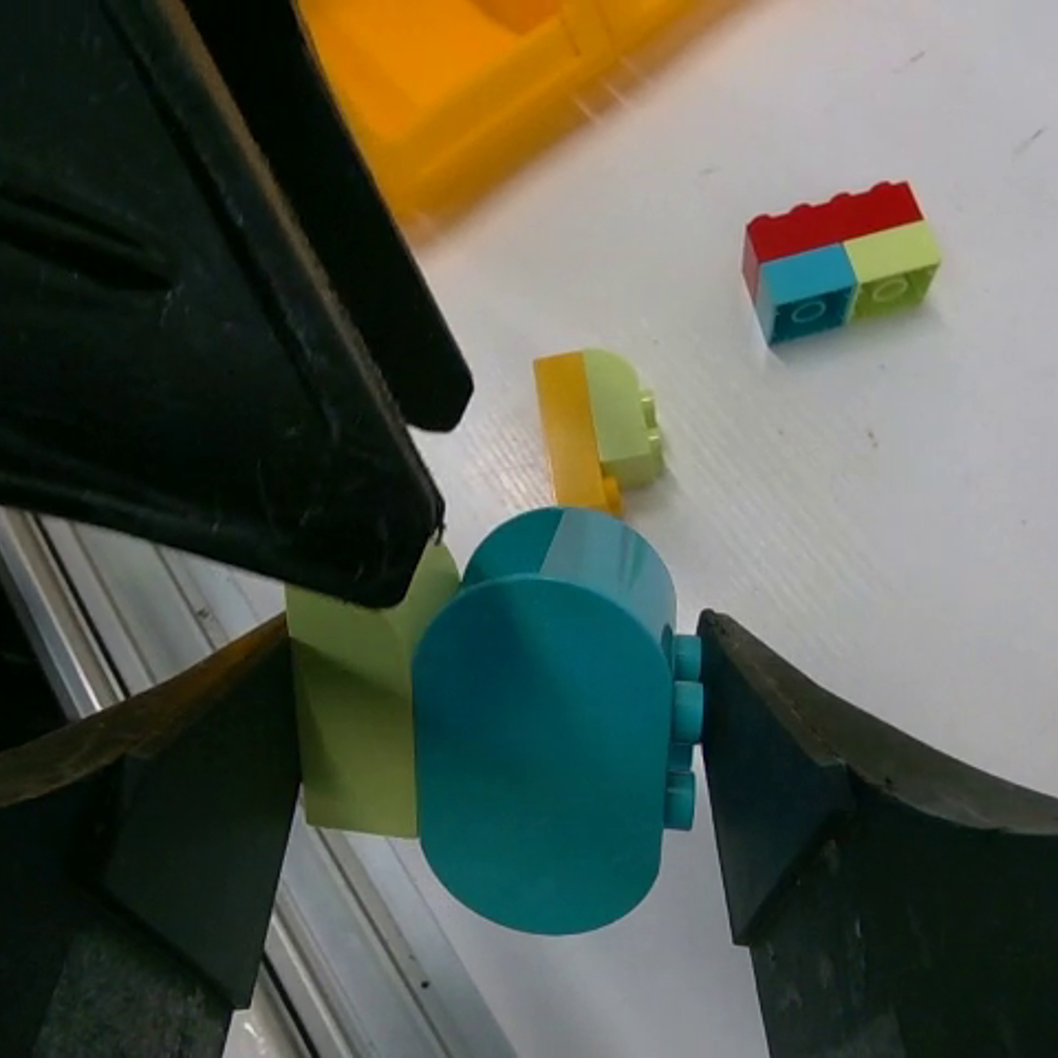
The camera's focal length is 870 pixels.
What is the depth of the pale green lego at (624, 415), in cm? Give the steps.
Actual size ~ 5.0 cm
Edge pixels: (615, 356), (636, 486)
Size in the image = sqrt((636 - 615)**2 + (486 - 356)**2) = 132 px
Depth = focal length * actual size / size in the image = 870 * 5.0 / 132 = 33.0 cm
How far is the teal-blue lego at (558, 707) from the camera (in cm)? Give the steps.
Actual size ~ 6.5 cm
Edge pixels: (551, 509), (566, 932)
Size in the image = sqrt((566 - 551)**2 + (932 - 509)**2) = 423 px
Depth = focal length * actual size / size in the image = 870 * 6.5 / 423 = 13.4 cm
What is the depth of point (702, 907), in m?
0.29
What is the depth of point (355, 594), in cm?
8.6
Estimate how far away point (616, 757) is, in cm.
12.3
